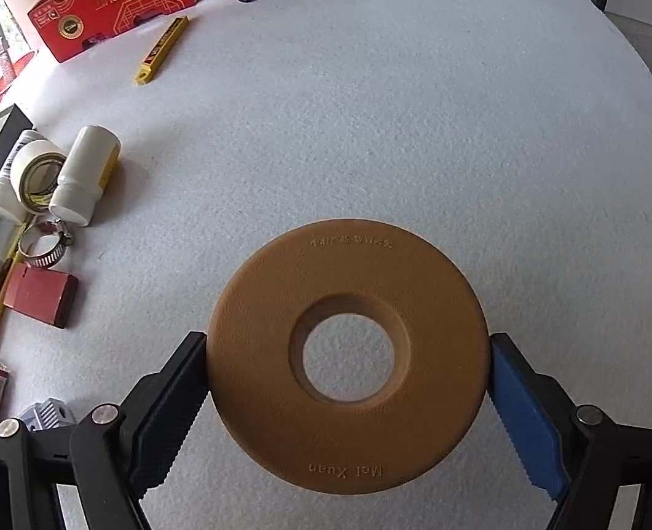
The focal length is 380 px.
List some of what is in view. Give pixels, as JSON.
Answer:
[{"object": "tan ring", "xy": [348, 364]}]

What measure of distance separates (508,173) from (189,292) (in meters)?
0.183

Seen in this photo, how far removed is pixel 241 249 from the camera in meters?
0.193

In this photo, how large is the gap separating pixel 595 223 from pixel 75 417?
30.6 cm

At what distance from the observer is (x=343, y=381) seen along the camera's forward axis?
0.160 meters

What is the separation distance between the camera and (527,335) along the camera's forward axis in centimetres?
15.4

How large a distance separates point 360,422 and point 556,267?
0.131m

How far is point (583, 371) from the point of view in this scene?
141 mm

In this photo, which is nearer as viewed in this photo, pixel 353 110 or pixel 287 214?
pixel 287 214

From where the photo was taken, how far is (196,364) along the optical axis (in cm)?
10.2

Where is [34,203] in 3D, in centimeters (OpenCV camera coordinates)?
(-20.6, -3.7, 20.6)

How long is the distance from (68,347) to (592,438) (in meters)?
0.243

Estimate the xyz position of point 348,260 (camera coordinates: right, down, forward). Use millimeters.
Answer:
(6, -1, 111)

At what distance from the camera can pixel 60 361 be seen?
0.181 m

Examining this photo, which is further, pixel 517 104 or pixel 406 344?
pixel 517 104

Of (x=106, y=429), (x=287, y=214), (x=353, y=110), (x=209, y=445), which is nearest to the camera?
(x=106, y=429)

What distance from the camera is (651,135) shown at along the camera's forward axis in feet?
0.607

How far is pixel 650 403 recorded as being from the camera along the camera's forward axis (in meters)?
0.126
